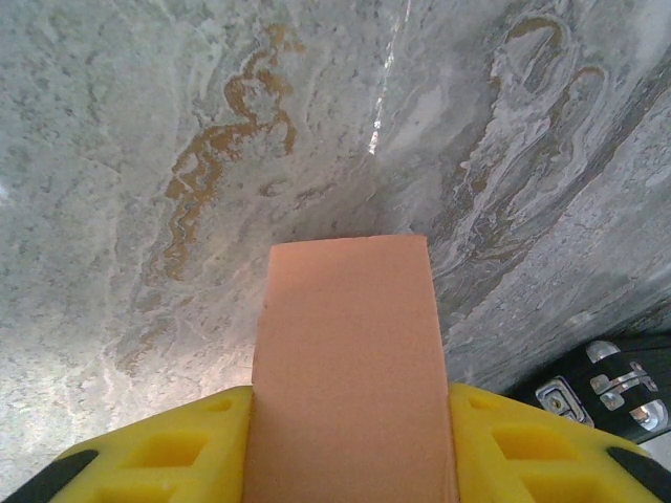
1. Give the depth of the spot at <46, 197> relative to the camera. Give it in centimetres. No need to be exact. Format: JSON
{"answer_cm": 8}
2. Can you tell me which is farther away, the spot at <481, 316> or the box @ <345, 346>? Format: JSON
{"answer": "spot at <481, 316>"}
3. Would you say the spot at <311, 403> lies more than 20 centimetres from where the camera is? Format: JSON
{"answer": false}
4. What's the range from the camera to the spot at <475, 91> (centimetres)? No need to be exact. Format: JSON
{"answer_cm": 10}
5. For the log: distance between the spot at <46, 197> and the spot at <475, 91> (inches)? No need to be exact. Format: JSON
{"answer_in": 4}
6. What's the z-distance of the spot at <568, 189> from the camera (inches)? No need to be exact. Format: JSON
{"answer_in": 6}
